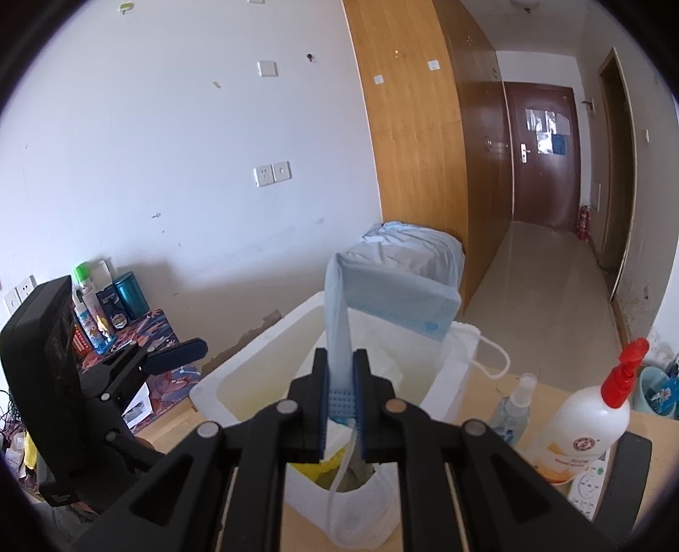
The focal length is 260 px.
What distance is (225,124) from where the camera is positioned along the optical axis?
0.80 m

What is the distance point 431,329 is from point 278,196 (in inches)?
42.01

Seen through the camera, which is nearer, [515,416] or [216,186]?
[515,416]

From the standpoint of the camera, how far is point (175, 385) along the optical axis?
1.300 feet

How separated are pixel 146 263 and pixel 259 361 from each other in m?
0.82

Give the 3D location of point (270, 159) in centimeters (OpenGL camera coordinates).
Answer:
(-30.1, 56.1, -100.1)

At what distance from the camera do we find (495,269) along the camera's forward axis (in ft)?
6.60

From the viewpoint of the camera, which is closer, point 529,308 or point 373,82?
point 373,82

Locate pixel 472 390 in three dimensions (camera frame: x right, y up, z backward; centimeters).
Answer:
(18.3, -13.9, -30.5)

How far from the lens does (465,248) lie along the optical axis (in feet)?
4.55

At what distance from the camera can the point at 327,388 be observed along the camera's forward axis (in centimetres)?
9.5

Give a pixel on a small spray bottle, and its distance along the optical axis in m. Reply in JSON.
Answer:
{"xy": [514, 412], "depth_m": 0.175}

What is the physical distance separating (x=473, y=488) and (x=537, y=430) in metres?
0.30

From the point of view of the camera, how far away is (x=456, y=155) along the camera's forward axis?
114.3 cm

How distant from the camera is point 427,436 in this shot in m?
0.06

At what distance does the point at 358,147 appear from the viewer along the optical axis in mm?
1357

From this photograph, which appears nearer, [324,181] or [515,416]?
[515,416]

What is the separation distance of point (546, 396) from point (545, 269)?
2.29 m

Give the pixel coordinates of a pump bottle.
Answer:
[590, 425]

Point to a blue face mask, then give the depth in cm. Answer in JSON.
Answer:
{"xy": [399, 302], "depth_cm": 16.1}
